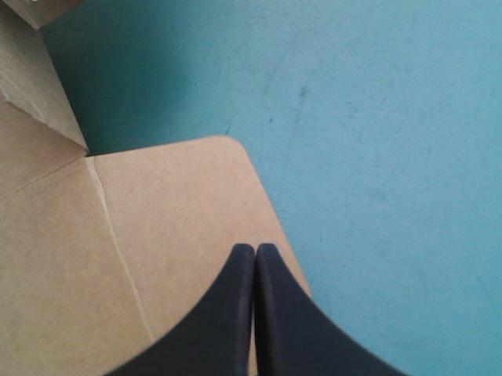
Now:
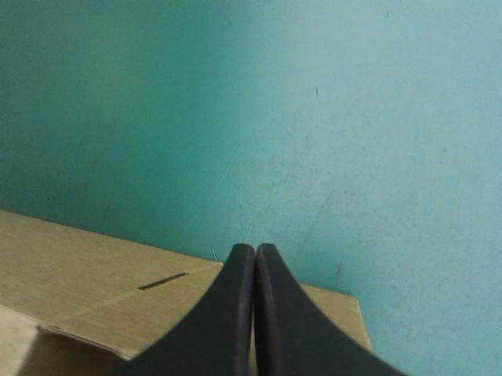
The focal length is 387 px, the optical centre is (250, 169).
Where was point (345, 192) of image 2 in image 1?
[307, 29]
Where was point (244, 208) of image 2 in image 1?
[218, 43]
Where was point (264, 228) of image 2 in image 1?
[237, 58]
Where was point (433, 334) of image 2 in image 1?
[380, 131]
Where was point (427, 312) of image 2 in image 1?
[375, 116]
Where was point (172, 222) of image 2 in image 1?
[149, 56]
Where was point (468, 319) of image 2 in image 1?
[408, 119]
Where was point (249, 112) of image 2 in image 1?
out of view
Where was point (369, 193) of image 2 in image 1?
[327, 29]
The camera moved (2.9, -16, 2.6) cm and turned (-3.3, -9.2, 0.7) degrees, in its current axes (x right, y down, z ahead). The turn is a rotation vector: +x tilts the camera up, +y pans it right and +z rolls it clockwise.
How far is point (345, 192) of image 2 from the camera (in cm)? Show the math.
Match in image 1: (307, 29)
Lens distortion: small
With the camera's turn undone = (307, 29) rotated by (3.3, 9.2, -0.7) degrees = (373, -4)
Shift in y = -4 - 192 = -196 px
Pixels from centre = -4 - 169 = -173 px
Depth = (focal length × move down - pixels from centre × move ahead) / shift = (387 × (-16) - (-173) × 2.6) / (-196) = (-6192 - (-449.8)) / (-196) = -5742.2 / (-196) = 29.3 cm
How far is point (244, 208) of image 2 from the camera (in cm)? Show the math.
Match in image 1: (218, 43)
Lens distortion: small
With the camera's turn undone = (218, 43) rotated by (3.3, 9.2, -0.7) degrees = (279, 18)
Shift in y = 18 - 208 = -190 px
Pixels from centre = 18 - 169 = -151 px
Depth = (focal length × move down - pixels from centre × move ahead) / shift = (387 × (-16) - (-151) × 2.6) / (-190) = (-6192 - (-392.6)) / (-190) = -5799.4 / (-190) = 30.5 cm
